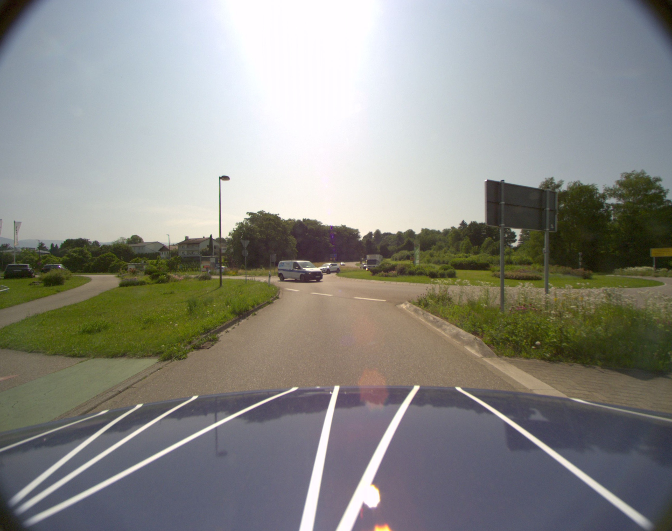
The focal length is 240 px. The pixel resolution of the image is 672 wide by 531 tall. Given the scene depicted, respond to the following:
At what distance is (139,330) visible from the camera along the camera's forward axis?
6.28 m

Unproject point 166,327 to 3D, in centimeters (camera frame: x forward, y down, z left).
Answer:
(620, 154, 449)

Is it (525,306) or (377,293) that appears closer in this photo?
(525,306)

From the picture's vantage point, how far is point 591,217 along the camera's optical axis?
148 feet

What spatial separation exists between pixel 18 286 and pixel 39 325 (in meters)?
20.7

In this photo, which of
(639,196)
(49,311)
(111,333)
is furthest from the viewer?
(639,196)

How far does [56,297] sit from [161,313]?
467 inches

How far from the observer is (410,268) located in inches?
886

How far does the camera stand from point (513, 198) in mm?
5905

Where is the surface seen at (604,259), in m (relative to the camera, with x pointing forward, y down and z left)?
(45.42, -1.73, -51.42)

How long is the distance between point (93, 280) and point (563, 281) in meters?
44.2

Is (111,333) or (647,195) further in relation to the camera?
(647,195)

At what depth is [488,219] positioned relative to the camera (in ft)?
18.4

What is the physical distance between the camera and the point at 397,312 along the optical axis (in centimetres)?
816

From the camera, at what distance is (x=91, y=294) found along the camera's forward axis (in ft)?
50.1

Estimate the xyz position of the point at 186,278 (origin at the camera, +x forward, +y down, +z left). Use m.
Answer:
(22.94, 1.05, 14.68)

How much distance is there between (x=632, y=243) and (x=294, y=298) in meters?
63.4

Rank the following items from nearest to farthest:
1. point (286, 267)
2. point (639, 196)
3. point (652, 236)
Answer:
point (286, 267) → point (652, 236) → point (639, 196)

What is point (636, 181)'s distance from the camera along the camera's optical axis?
136ft

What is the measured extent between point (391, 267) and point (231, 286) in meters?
15.1

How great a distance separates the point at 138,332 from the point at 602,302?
11.8 metres

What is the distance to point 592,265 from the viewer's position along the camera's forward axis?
147 feet
